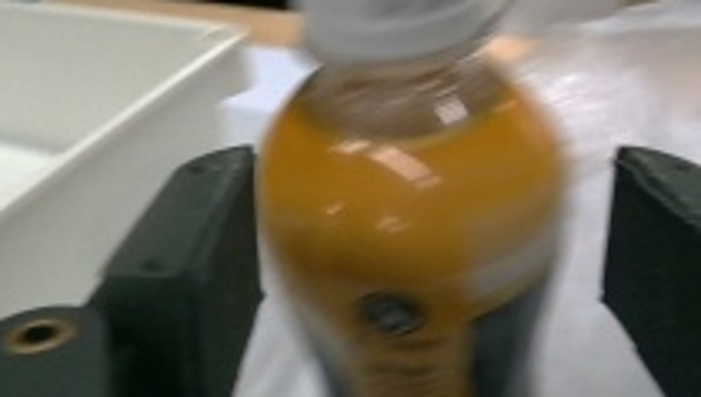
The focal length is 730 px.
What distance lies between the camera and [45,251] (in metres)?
0.24

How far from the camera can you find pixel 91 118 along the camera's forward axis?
1.235 feet

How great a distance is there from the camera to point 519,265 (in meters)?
0.12

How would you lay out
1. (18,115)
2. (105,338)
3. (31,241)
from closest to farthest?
(105,338), (31,241), (18,115)

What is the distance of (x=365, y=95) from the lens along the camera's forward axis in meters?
0.12

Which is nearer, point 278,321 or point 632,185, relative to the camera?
point 632,185

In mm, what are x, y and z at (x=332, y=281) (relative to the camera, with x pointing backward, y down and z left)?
(-120, 14, 3)

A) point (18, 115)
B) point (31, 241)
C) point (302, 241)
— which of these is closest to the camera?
point (302, 241)

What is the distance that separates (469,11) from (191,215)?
0.05 meters

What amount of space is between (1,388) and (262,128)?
0.34 metres

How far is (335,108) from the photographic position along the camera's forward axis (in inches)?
4.64

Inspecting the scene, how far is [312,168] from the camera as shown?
4.64 inches

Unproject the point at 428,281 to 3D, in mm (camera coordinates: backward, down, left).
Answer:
(-116, 13, -13)

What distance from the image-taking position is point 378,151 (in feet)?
0.37

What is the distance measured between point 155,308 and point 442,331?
2.43 inches

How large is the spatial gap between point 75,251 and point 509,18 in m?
2.07

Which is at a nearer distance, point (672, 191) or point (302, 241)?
point (672, 191)

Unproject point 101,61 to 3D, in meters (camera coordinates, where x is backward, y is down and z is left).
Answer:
(-0.353, -0.066, 0.118)

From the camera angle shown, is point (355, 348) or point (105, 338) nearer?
point (105, 338)

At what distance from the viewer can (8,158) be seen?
408 millimetres

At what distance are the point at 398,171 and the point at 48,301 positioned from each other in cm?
17.5

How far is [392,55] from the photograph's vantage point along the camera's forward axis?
0.11 metres
